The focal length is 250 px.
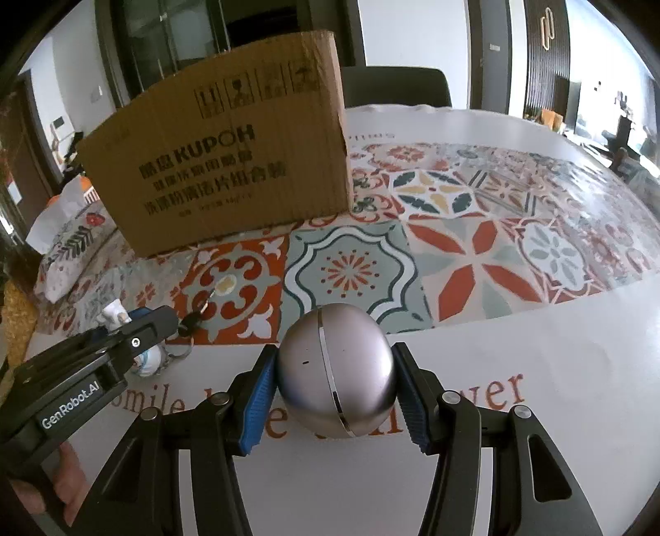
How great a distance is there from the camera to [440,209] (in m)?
0.205

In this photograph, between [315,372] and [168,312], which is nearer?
[315,372]

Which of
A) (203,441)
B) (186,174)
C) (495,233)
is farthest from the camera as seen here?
(495,233)

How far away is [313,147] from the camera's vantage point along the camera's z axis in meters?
0.160

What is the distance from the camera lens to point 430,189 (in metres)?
0.228

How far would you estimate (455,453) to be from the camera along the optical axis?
4.9 centimetres

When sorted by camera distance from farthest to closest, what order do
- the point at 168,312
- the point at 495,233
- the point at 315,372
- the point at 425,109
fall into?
the point at 425,109 > the point at 495,233 > the point at 168,312 > the point at 315,372

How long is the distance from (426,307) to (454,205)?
0.396 ft

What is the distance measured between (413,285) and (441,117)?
475 mm

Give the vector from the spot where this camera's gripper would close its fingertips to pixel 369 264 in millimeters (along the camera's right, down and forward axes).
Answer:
(23, -49, 44)

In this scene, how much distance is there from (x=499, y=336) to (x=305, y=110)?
0.609ft

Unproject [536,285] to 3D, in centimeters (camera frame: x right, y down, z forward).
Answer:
(14.6, 0.1, 14.1)

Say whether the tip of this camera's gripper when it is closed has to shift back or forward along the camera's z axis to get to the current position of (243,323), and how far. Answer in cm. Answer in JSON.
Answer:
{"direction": "forward", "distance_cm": 2.6}

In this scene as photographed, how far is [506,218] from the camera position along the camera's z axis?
0.623 ft

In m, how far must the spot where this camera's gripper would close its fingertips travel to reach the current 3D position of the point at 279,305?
0.053

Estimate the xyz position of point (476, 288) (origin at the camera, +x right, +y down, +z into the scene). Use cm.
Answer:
(9.4, 0.3, 14.9)

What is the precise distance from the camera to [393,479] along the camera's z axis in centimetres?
8.9

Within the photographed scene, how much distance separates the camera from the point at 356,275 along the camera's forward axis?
6.64 inches

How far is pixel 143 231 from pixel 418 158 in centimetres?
32.0

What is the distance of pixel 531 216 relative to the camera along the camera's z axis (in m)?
0.190

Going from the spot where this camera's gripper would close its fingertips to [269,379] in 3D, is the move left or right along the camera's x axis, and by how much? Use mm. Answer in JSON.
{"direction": "left", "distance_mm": 27}

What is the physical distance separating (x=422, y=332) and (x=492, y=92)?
3.616m

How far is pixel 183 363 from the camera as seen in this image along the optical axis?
0.140m

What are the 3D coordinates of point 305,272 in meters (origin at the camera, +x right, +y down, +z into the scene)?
(-0.019, -0.008, 0.176)

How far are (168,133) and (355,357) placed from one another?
0.190m

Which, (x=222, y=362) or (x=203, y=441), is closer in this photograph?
(x=203, y=441)
